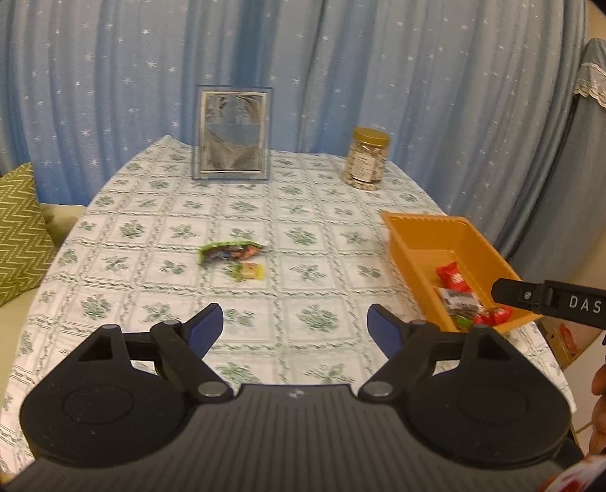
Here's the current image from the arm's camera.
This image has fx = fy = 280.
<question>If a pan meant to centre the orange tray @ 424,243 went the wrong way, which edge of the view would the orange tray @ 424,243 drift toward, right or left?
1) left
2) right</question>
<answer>2) right</answer>
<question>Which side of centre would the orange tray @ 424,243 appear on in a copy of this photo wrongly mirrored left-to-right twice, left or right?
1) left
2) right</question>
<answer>2) right</answer>
